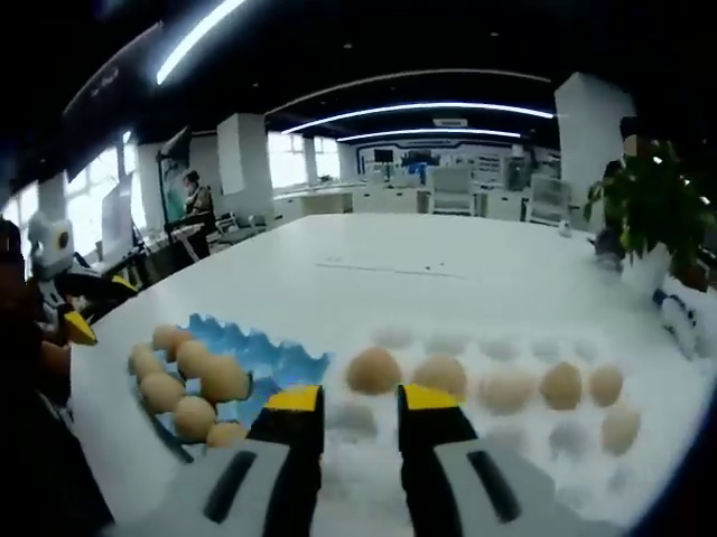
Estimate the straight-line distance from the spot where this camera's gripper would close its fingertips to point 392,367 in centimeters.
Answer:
3.8

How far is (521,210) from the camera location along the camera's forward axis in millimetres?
2046

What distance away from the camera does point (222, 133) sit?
10.729ft

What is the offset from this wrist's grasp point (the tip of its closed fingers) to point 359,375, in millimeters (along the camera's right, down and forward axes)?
(-13, 18, 37)

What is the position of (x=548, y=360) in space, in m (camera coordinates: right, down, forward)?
(0.165, 0.075, 0.150)

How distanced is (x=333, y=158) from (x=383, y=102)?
240.1cm

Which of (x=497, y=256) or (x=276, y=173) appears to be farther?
(x=276, y=173)

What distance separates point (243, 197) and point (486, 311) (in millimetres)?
4322

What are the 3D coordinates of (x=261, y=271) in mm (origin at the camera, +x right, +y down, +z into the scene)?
(-227, -12, 499)

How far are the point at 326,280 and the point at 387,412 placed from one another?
0.309 metres

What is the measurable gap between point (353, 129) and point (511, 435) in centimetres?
714.1

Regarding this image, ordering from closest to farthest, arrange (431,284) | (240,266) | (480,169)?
1. (431,284)
2. (240,266)
3. (480,169)

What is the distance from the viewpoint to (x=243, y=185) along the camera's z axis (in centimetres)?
358.8

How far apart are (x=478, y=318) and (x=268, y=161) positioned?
191.86 inches

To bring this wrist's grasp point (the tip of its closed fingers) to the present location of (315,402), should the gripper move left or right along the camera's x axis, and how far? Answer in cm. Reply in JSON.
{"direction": "left", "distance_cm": 3.0}

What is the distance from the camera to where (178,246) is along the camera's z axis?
5.355ft

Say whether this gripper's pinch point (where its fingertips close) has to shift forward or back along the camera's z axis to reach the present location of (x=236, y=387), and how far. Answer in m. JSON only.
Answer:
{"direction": "forward", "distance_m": 0.024}

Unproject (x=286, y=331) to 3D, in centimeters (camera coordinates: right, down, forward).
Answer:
(-9.8, 7.1, 28.8)

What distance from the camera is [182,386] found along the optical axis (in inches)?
5.70

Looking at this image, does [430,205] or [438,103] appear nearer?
[430,205]

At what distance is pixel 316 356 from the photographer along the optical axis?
21.1 cm

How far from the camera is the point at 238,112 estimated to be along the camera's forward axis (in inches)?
119.76

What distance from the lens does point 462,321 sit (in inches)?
10.86

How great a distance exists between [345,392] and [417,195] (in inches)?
99.94

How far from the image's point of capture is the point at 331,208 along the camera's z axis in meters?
3.544

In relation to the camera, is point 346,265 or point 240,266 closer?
point 346,265

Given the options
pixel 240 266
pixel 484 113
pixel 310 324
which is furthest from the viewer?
pixel 484 113
